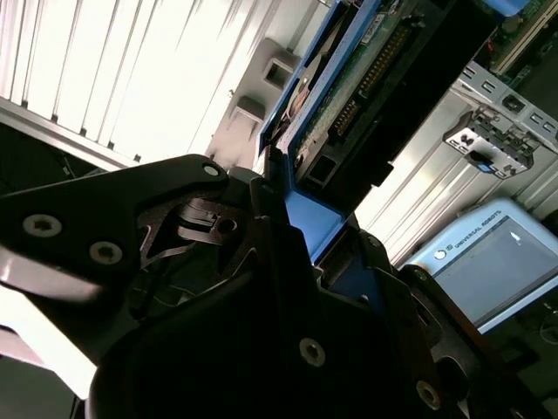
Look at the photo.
Pixel <528, 262> is how far from the camera?
(A) 21.5 inches (B) 34.4 inches
(A)
At what distance from the camera does pixel <521, 247> appear?
(A) 20.8 inches (B) 6.7 inches (C) 11.8 inches
(A)
How far does pixel <528, 262> sit from pixel <51, 25>?
(A) 29.5 inches (B) 223.0 inches (C) 57.9 inches (D) 113.7 inches
(A)
